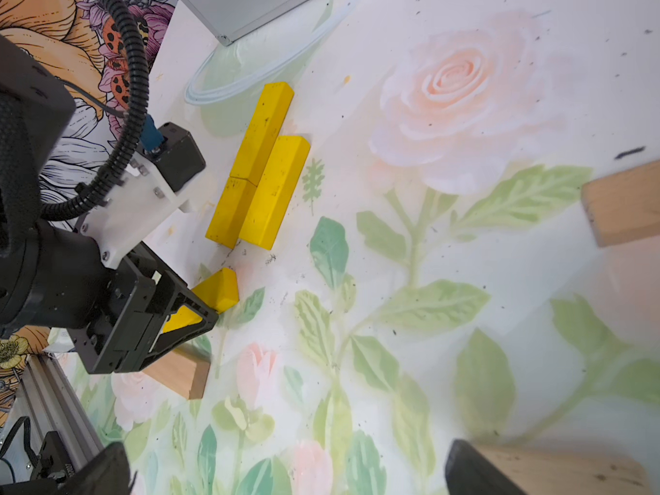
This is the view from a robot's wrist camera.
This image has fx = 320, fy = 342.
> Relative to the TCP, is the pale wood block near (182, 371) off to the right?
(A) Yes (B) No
B
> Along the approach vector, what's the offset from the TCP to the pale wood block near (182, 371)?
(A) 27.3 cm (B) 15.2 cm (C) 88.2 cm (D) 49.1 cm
B
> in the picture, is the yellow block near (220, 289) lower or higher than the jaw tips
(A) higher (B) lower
A
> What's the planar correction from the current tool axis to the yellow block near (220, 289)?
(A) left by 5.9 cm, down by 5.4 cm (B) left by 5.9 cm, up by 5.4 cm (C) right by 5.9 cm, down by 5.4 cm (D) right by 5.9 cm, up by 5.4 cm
A
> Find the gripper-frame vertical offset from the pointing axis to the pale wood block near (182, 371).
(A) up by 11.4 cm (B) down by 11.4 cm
B
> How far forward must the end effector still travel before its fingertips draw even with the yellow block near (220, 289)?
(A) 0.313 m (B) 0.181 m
B
